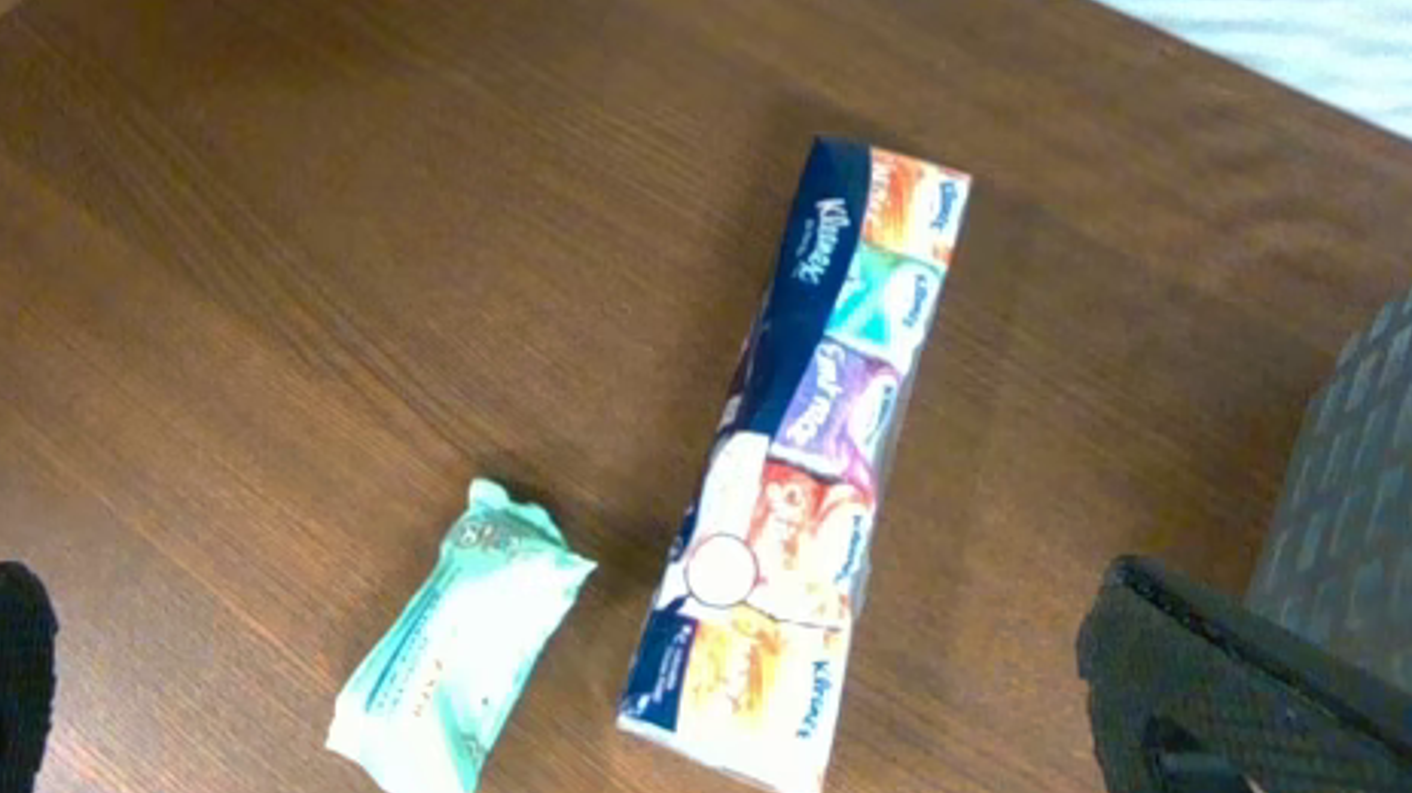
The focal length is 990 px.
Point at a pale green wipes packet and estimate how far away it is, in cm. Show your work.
Location: (458, 690)
Opposite edges: (400, 617), (526, 685)
Size in the image = √((526 − 400)² + (685 − 617)²) = 143 px
Physical size ≈ 5.7 cm
Distance from the camera = focal length × physical size ÷ size in the image = 990 × 5.7 ÷ 143 = 39.5 cm
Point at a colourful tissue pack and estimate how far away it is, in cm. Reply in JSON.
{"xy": [803, 465], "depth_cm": 38.1}
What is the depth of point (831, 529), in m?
0.370
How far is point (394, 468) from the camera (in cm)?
44.6
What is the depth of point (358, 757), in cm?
37.0
